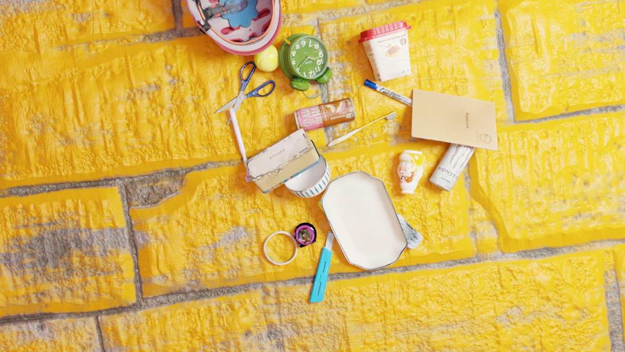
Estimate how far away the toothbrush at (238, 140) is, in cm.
112.0
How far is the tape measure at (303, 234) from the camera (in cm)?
112.5
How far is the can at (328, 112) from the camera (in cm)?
110.0
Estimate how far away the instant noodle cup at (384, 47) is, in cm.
107.2
